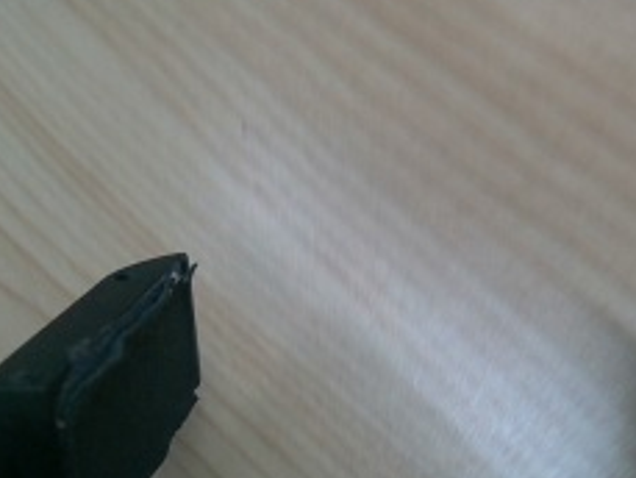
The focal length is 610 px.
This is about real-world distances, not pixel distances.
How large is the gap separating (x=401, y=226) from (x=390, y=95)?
3.7 centimetres

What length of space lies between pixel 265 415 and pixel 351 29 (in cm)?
10.1

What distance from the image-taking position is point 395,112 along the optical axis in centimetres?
14.4

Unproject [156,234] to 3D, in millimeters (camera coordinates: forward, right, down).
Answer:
(137, -34, -1)

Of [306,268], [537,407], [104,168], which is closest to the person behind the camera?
[537,407]

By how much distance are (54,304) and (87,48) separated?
2.89 inches

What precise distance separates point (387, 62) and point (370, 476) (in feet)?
0.324

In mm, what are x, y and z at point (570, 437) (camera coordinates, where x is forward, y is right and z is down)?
(104, 46, 36)

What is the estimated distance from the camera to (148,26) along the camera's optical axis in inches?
6.67

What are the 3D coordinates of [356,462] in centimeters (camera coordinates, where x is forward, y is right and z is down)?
(10.8, 0.7, 4.0)

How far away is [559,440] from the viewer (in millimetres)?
104

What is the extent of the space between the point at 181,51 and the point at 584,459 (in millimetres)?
135

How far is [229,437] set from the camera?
11.4cm

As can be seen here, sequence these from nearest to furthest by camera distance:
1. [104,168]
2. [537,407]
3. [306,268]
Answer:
[537,407], [306,268], [104,168]

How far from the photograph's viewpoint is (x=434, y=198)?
0.430 ft

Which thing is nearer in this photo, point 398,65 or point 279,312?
point 279,312

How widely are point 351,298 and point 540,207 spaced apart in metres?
0.046

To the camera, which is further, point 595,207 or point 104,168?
point 104,168

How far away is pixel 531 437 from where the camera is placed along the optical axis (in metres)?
0.105

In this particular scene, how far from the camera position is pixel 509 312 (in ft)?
0.381

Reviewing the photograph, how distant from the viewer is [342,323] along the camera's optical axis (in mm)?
121

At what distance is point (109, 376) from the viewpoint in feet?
0.230
